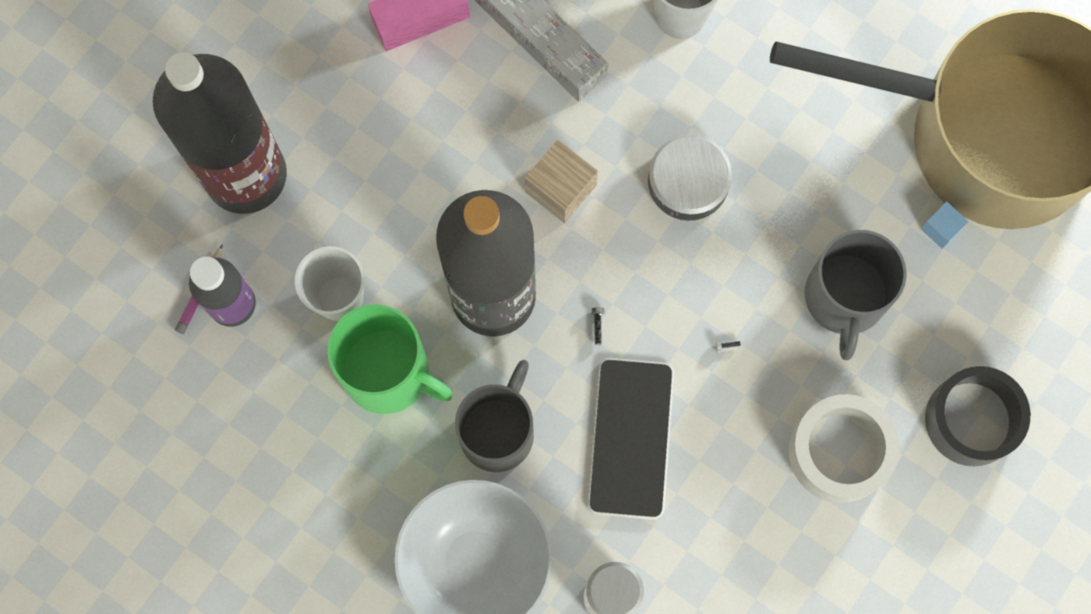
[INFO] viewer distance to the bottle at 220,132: 1.55 metres
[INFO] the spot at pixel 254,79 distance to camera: 1.81 metres
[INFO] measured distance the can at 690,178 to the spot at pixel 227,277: 0.48 metres
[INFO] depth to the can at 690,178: 1.75 metres
